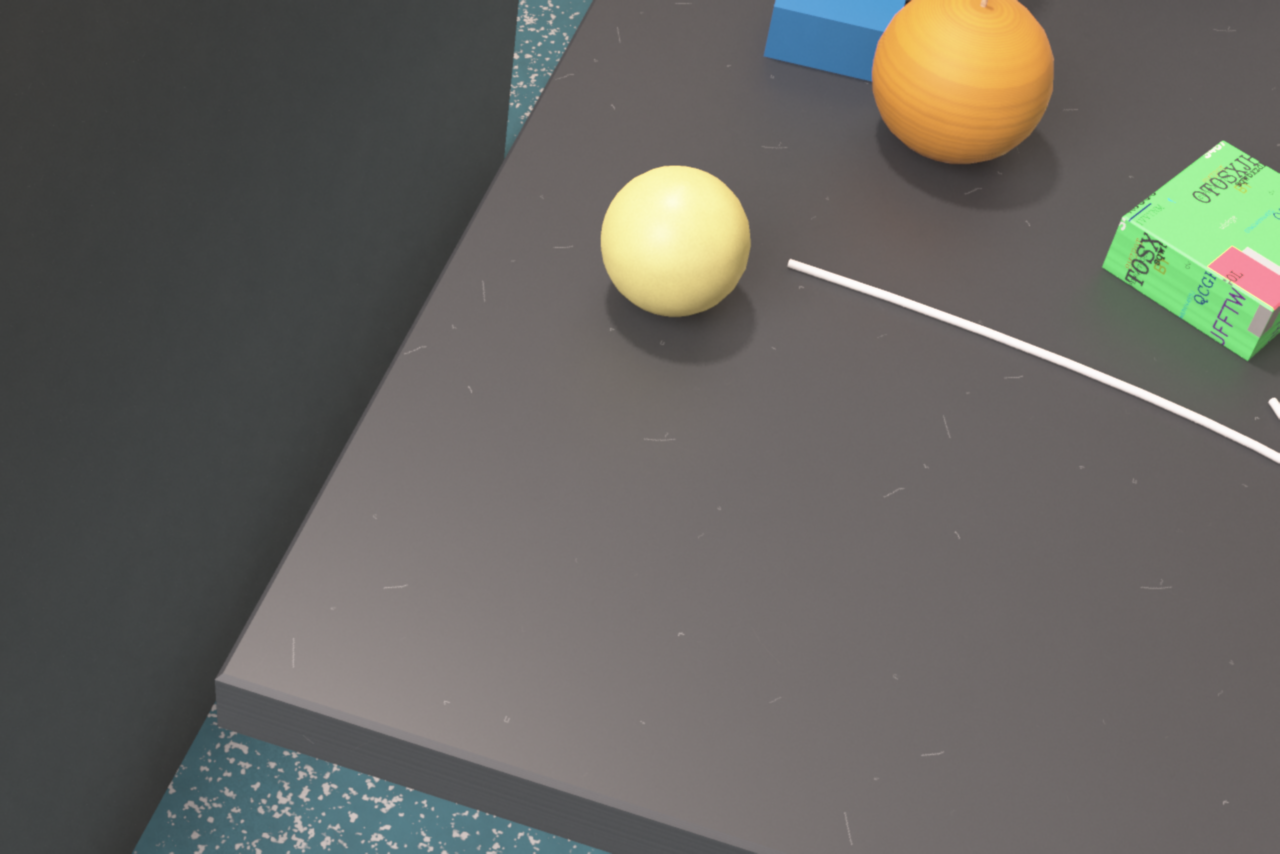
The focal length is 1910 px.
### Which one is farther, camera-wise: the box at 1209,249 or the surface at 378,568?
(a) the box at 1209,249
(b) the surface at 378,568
a

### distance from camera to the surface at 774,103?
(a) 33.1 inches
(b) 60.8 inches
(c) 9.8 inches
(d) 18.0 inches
a

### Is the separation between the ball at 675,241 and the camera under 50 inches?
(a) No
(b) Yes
b

